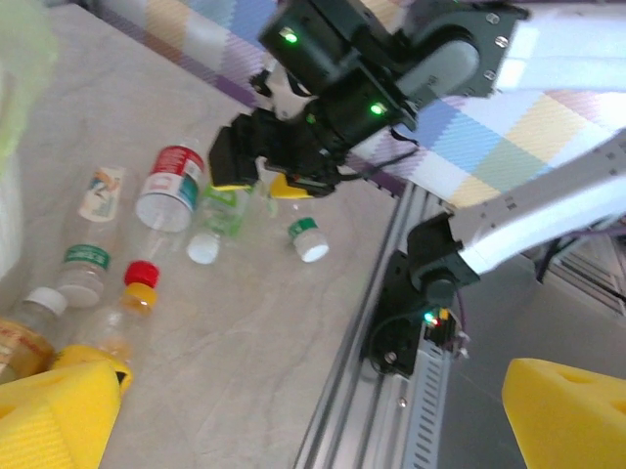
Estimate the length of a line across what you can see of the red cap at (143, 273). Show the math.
Real size: about 3.1 cm
Edges: (126, 271), (159, 275)
Size in pixels = sqrt((159 - 126)^2 + (275 - 271)^2) = 33 px
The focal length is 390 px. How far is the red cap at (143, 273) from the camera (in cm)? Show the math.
Distance from the camera = focal length * real size / size in pixels = 390 * 3.1 / 33 = 36.6 cm
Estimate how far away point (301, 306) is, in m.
0.48
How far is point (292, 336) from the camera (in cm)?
44.6
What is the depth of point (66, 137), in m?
0.50
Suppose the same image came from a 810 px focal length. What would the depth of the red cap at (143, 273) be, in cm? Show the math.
Distance from the camera = focal length * real size / size in pixels = 810 * 3.1 / 33 = 76.1 cm
